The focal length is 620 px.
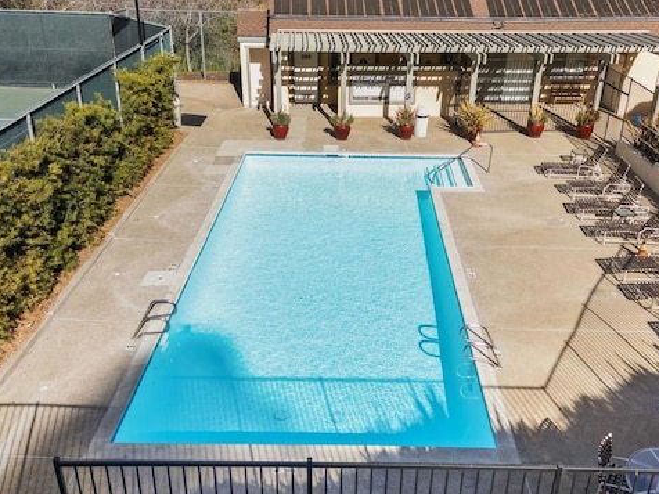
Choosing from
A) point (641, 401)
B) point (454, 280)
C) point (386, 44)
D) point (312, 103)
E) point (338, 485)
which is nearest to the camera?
point (338, 485)

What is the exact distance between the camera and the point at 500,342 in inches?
384

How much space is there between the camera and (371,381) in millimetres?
9617

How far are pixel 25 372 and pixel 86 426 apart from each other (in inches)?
67.1

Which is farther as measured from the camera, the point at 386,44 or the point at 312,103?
the point at 312,103

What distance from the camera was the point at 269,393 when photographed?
30.8 feet

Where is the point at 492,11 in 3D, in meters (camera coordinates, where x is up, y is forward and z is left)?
(7.83, 20.05, -5.41)

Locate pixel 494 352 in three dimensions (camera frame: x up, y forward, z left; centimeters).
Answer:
(-161, 946, -254)

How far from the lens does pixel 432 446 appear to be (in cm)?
824

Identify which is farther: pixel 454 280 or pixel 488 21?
pixel 488 21

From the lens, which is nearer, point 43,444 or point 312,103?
point 43,444

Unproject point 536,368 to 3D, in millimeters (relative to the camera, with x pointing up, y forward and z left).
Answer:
(-1812, 9205, -3090)

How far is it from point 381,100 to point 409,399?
13.5 meters

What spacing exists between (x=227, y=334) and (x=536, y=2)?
1625 cm

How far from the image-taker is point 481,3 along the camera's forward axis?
2030cm

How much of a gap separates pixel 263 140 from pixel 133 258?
738cm

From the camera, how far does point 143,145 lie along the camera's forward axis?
15791mm

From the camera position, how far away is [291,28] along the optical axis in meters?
19.4

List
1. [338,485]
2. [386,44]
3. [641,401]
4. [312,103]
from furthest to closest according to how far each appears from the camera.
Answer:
[312,103] → [386,44] → [641,401] → [338,485]

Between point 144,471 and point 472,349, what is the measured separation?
5022mm

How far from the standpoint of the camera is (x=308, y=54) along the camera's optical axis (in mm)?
20499

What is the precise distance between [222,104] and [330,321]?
13.3 m

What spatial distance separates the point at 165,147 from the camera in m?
17.0
